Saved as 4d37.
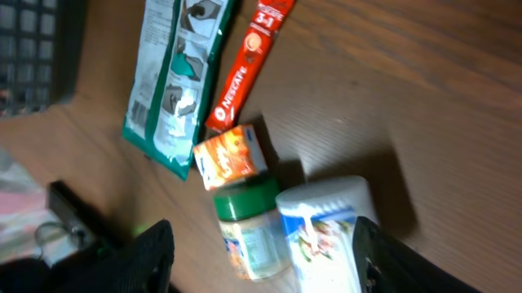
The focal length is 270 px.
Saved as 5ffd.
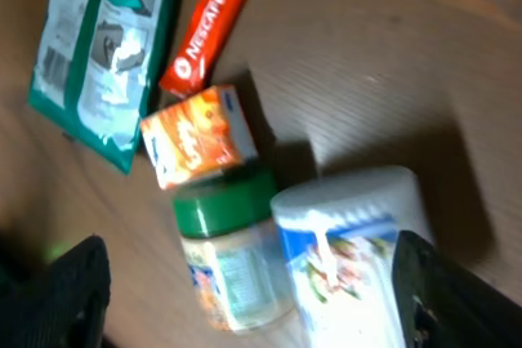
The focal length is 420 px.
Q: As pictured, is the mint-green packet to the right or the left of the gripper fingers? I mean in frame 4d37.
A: left
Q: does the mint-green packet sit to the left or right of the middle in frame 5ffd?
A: left
